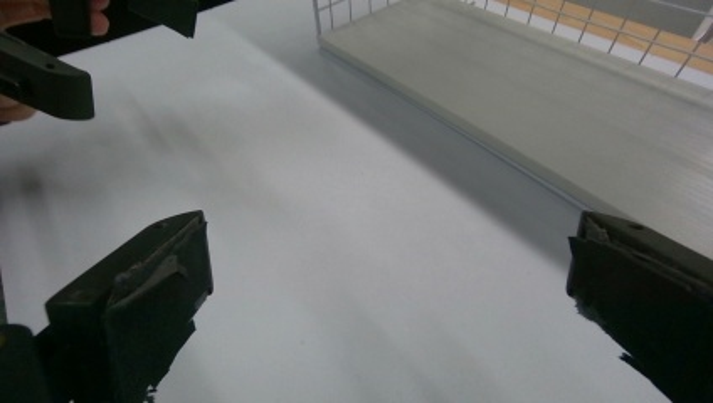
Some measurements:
Looking at this photo, is the spot at pixel (663, 237) or the spot at pixel (145, 193) farther from where the picture was taken? -> the spot at pixel (145, 193)
Camera distance of the spot at pixel (295, 281)? In mm, please. -> 205mm
I need to know which of the spot at pixel (594, 274) and the spot at pixel (409, 155) is farther from the camera. -> the spot at pixel (409, 155)
Distance of the spot at pixel (184, 316) from the lens? In mm, please. -> 74mm
Checking: how far is the spot at pixel (293, 178) from my camera right now? In mm, please. -> 255mm
